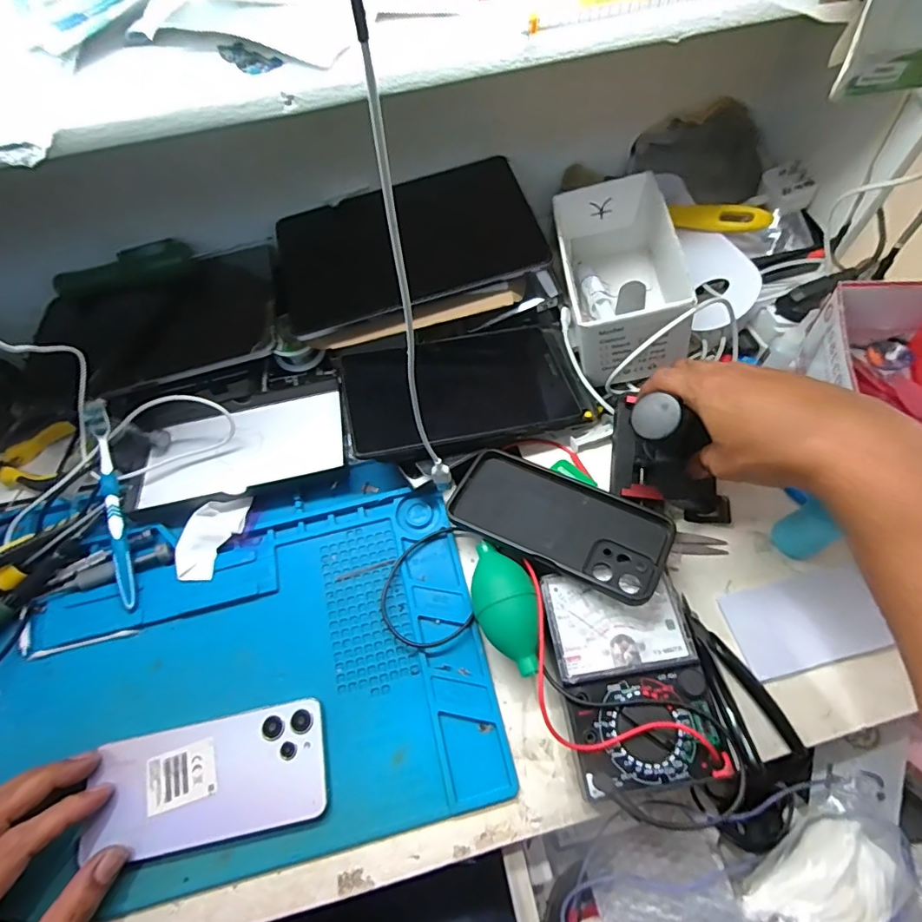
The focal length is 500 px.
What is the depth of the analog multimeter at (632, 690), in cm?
36.3
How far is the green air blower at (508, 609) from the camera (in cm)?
38.7
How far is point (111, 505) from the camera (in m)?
0.419
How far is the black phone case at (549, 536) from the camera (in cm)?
40.9
